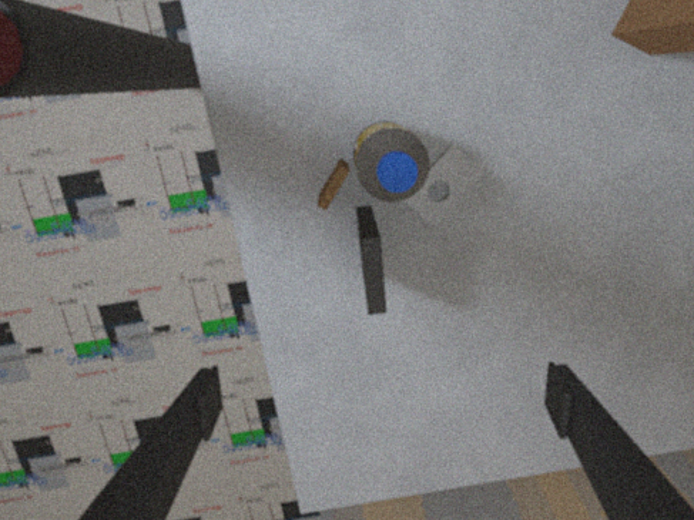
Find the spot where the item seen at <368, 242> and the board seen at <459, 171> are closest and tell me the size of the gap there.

Roughly 31 millimeters.

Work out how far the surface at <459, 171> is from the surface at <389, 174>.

Roughly 141 millimeters.

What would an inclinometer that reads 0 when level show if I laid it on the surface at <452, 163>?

Roughly 0 degrees.

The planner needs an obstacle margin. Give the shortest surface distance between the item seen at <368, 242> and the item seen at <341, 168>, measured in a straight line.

Roughly 28 millimeters.

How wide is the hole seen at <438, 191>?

Roughly 21 millimeters.

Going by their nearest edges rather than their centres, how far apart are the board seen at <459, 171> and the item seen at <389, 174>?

Roughly 11 millimeters.

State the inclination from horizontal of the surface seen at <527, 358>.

Roughly 0 degrees.

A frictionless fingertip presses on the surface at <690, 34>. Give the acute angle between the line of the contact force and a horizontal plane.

Roughly 0 degrees.

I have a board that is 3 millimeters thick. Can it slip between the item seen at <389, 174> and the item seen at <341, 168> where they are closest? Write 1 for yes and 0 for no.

1

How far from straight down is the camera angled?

Roughly 17 degrees.

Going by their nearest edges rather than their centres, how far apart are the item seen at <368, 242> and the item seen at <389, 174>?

Roughly 22 millimeters.

